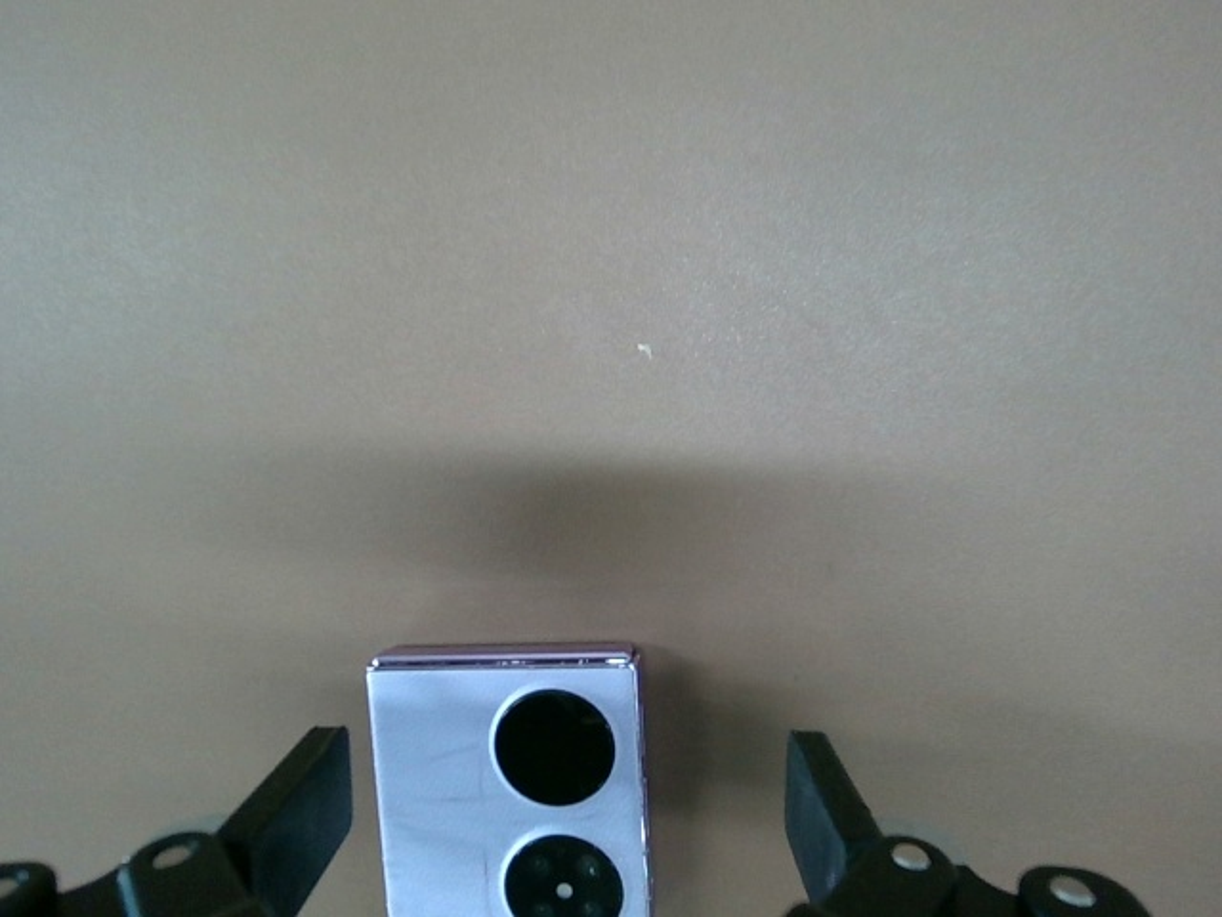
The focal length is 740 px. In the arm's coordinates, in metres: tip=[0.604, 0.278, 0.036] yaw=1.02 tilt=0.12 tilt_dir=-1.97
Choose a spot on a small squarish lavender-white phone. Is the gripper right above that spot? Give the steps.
Small squarish lavender-white phone: at (506, 746)
Where the gripper would land: (589, 696)
Error right in the picture ≈ -0.022 m
Error up in the picture ≈ -0.014 m
Picture right, in the arm's axes = (cos(yaw), sin(yaw)) = (cos(1.02), sin(1.02)) = (0.523, 0.852)
Picture up, in the arm's axes = (-sin(yaw), cos(yaw)) = (-0.852, 0.523)
Move = error right × picture right + error up × picture up = -0.022 × (0.523, 0.852) + (-0.014) × (-0.852, 0.523) = (0.000, -0.026) m
Target = tip + move = (0.604, 0.278) + (0.000, -0.026) = (0.604, 0.252) m
Length of the move = √(0.000² + (-0.026)²) = 0.026 m
Lined up (within 0.02 m)? 0.026 ≥ 0.02, so no
